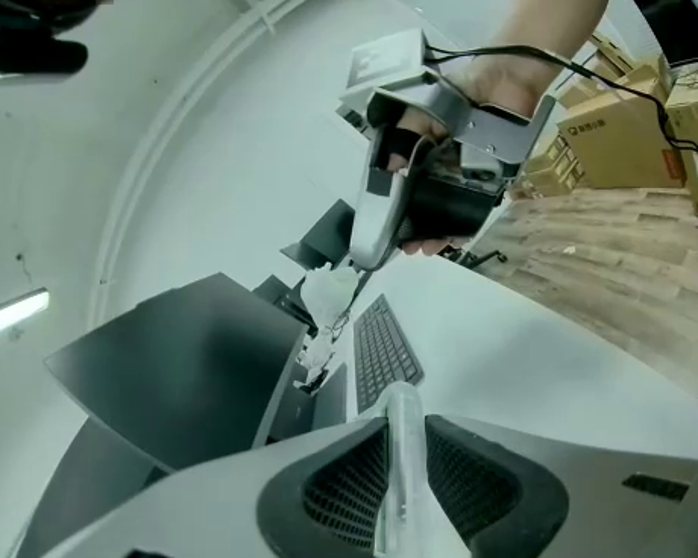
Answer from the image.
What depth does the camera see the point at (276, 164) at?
about 2.00 m

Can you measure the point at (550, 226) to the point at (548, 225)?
about 0.03 m

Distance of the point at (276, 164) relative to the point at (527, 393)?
about 2.32 m

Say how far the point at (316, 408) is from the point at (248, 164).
about 2.19 m

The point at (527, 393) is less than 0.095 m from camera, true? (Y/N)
N

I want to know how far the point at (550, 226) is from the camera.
about 1.21 m

